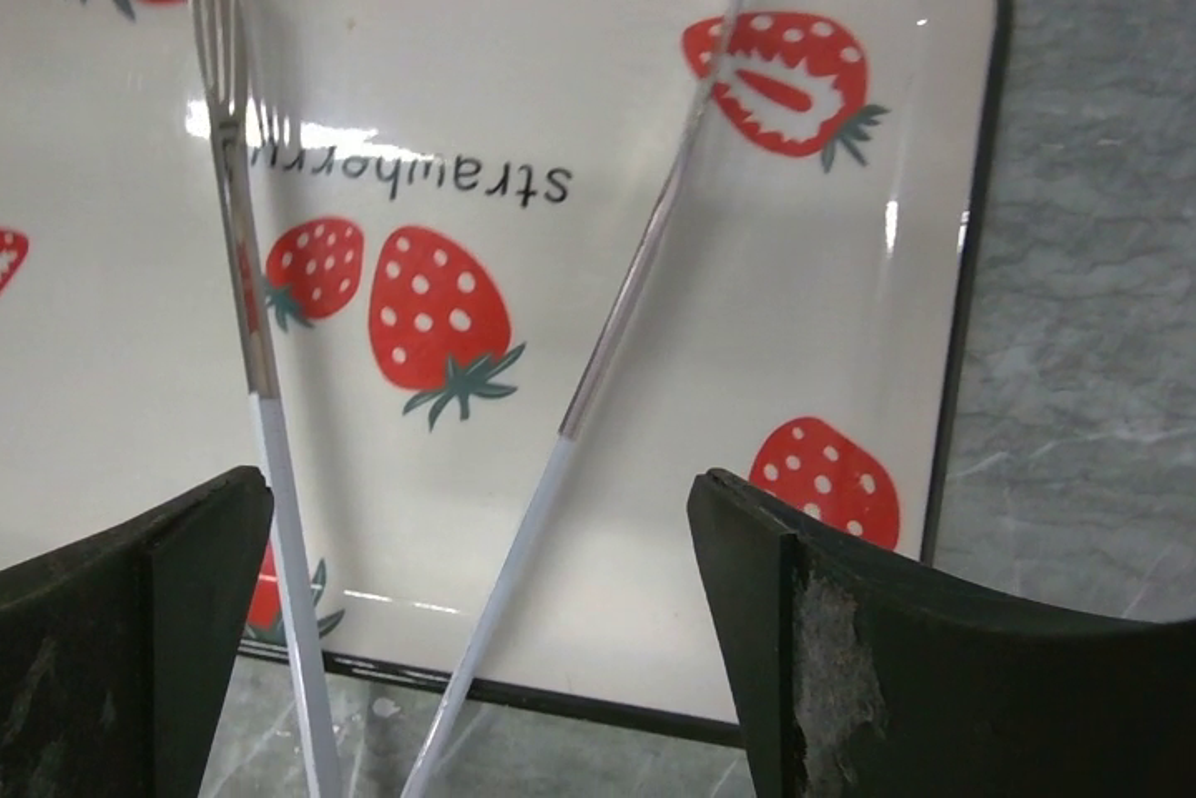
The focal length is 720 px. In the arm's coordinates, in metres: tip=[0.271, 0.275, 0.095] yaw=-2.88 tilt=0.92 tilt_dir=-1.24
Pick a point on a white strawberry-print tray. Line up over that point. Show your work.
White strawberry-print tray: at (784, 233)
Where the gripper would land: (512, 464)
Error right in the picture ≈ 0.088 m
Error up in the picture ≈ 0.074 m
Picture right, in the arm's axes = (cos(yaw), sin(yaw)) = (cos(-2.88), sin(-2.88)) = (-0.966, -0.259)
Picture up, in the arm's axes = (-sin(yaw), cos(yaw)) = (0.259, -0.966)
Move = error right · picture right + error up · picture up = 0.088 · (-0.966, -0.259) + 0.074 · (0.259, -0.966) = (-0.066, -0.094) m
Target = tip + move = (0.271, 0.275) + (-0.066, -0.094) = (0.205, 0.181) m
Distance to move = √((-0.066)² + (-0.094)²) = 0.115 m
Already lined up (within 0.02 m)? 0.115 ≥ 0.02, so no
